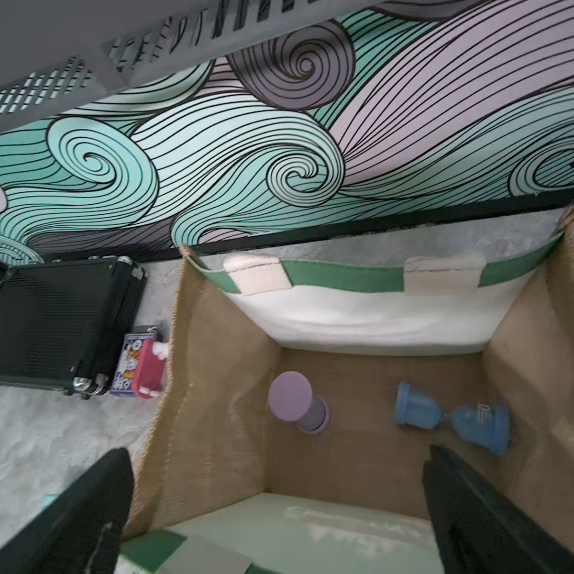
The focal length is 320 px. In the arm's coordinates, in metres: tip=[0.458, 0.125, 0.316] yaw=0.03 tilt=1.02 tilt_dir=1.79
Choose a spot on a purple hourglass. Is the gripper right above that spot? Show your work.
Purple hourglass: at (297, 402)
Where the gripper would land: (355, 482)
Error right in the image ≈ -0.038 m
Error up in the image ≈ 0.061 m
Image right, in the arm's axes = (cos(yaw), sin(yaw)) = (cos(0.03), sin(0.03)) = (1.000, 0.030)
Image up, in the arm's axes = (-sin(yaw), cos(yaw)) = (-0.030, 1.000)
Move = error right * image right + error up * image up = -0.038 * (1.000, 0.030) + 0.061 * (-0.030, 1.000) = (-0.040, 0.060) m
New position = tip + move = (0.458, 0.125) + (-0.040, 0.060) = (0.418, 0.185) m
Distance to move = sqrt((-0.040)^2 + 0.060^2) = 0.072 m
Lined up (within 0.02 m)? 0.072 >= 0.02, so no
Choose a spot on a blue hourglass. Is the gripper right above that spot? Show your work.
Blue hourglass: at (456, 418)
Where the gripper would land: (355, 482)
Error right in the image ≈ 0.108 m
Error up in the image ≈ 0.052 m
Image right, in the arm's axes = (cos(yaw), sin(yaw)) = (cos(0.03), sin(0.03)) = (1.000, 0.030)
Image up, in the arm's axes = (-sin(yaw), cos(yaw)) = (-0.030, 1.000)
Move = error right * image right + error up * image up = 0.108 * (1.000, 0.030) + 0.052 * (-0.030, 1.000) = (0.106, 0.055) m
New position = tip + move = (0.458, 0.125) + (0.106, 0.055) = (0.564, 0.180) m
Distance to move = sqrt(0.106^2 + 0.055^2) = 0.119 m
Lined up (within 0.02 m)? 0.119 >= 0.02, so no
